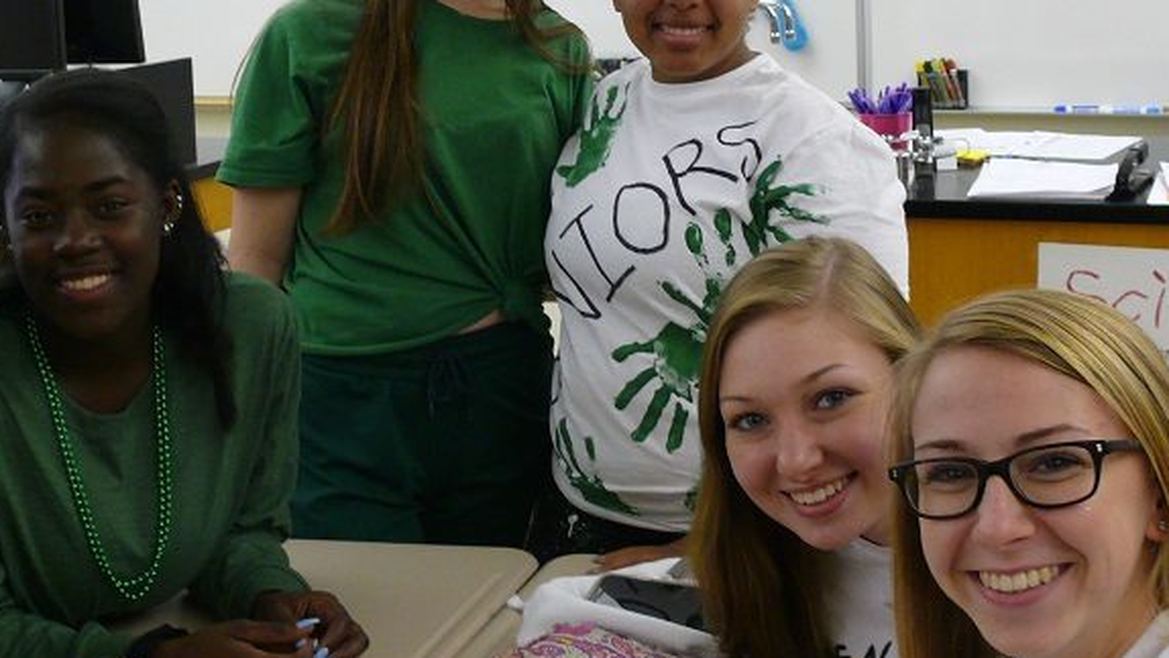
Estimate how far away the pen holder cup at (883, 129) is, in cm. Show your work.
Edges: (859, 120), (911, 120)
Real size ≈ 10.5 cm
Size in the image = 911 - 859 = 52 px
Focal length ≈ 1560 px
Distance = focal length × real size / size in the image = 1560 × 10.5 / 52 = 315.0 cm
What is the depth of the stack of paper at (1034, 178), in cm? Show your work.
Edges: (975, 178), (1116, 182)
Real size ≈ 25.1 cm
Size in the image = √((1116 - 975)² + (182 - 178)²) = 141 px
Distance = focal length × real size / size in the image = 1560 × 25.1 / 141 = 277.7 cm
